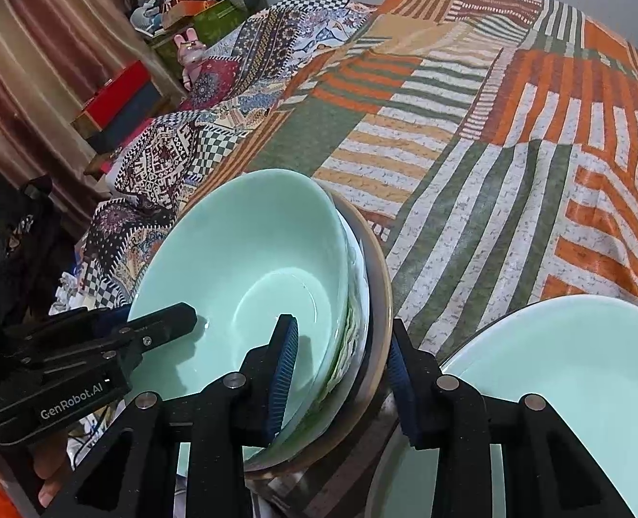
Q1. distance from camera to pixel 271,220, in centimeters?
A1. 16.1 centimeters or so.

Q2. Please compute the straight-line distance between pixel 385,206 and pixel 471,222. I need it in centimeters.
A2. It's about 5.9 centimeters.

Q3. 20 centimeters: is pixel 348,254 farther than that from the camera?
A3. No

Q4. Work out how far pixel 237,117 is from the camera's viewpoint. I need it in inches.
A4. 21.5 inches or so.

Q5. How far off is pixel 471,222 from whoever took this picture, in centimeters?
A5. The depth is 16.2 centimeters.

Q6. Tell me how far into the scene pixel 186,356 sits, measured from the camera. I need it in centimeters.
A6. Approximately 16.3 centimeters.

